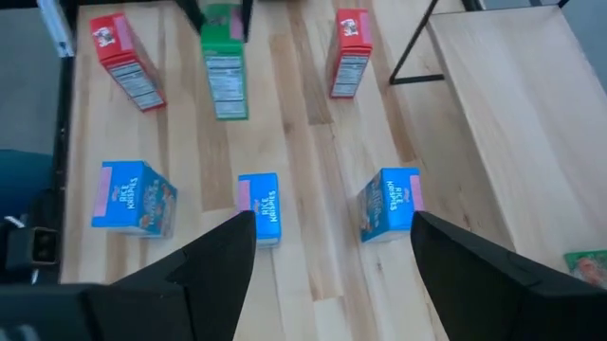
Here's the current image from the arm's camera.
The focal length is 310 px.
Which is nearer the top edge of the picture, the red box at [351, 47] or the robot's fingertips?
the red box at [351, 47]
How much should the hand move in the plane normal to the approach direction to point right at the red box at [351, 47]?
right: 4.8 cm, then up: 6.8 cm
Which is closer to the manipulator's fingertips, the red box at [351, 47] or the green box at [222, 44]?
the green box
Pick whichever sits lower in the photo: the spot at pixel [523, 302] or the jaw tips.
the spot at pixel [523, 302]
